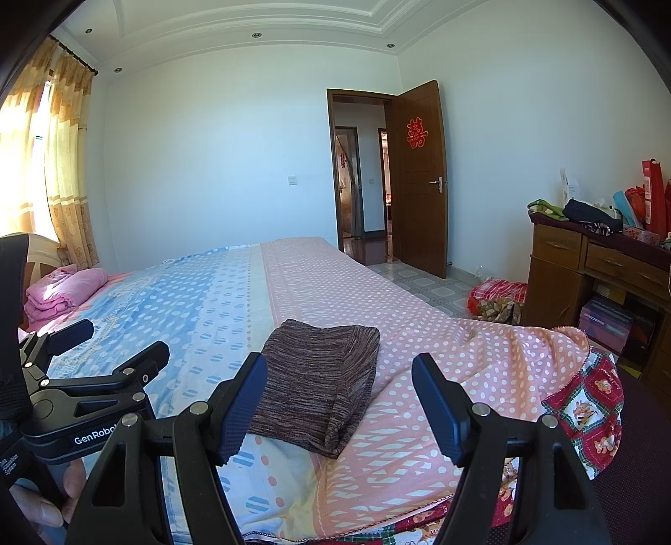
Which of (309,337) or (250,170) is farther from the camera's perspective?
(250,170)

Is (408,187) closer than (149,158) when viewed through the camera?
No

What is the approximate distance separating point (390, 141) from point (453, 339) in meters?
3.002

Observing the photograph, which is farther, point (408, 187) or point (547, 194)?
point (408, 187)

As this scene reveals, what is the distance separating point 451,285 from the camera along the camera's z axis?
227.7cm

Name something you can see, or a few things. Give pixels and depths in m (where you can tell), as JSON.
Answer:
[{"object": "open door", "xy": [420, 179], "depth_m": 2.458}, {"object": "wooden dresser", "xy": [596, 271]}]

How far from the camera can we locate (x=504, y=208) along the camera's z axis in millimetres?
1614

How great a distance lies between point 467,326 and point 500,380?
8.40 inches

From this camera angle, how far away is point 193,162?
80.58 inches

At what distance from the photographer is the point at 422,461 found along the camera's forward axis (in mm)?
240

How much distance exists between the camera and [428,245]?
2602 mm

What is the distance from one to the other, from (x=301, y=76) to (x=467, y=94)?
170.9 centimetres

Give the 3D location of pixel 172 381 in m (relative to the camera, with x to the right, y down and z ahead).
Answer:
(-0.343, 0.195, 0.422)

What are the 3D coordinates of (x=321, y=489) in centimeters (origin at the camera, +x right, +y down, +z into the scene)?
(-2.1, 24.3, 23.8)

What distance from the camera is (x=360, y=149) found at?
12.129 feet

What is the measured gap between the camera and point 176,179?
6.677 feet

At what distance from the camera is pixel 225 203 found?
7.544 ft

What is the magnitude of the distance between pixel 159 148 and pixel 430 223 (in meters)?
2.950
